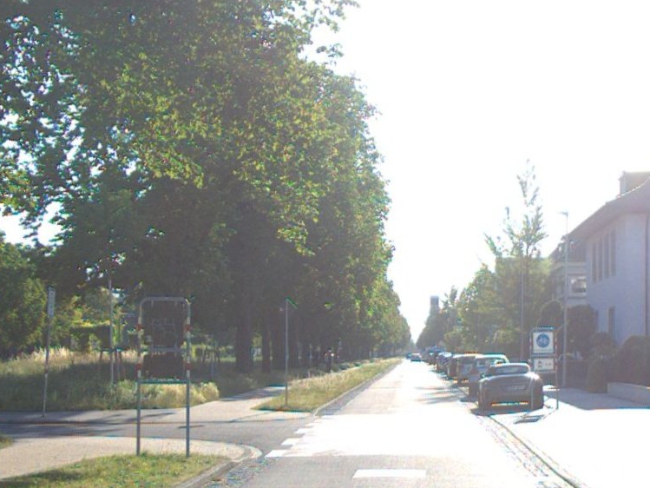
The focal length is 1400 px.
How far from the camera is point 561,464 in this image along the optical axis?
20155mm

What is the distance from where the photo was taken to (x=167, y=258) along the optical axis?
166 ft

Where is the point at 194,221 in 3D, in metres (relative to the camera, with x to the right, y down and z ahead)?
(-4.79, -0.76, 52.76)

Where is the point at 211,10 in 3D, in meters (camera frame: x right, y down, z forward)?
(-1.45, -2.87, 18.64)

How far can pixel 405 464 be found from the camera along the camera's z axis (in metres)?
20.0

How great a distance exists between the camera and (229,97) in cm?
1840

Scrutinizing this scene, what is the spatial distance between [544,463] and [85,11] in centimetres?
895

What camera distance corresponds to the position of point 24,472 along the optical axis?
1675cm

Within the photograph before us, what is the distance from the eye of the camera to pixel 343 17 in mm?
19535

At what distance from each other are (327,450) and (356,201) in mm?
54140

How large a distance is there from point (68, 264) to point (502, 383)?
1508 centimetres

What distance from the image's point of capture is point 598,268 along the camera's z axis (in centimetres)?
7278

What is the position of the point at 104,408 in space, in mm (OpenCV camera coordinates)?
(-5591, 4005, 36201)

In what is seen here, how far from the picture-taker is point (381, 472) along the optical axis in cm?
1860

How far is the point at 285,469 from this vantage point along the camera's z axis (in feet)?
64.5

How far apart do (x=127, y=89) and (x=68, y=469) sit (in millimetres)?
4872
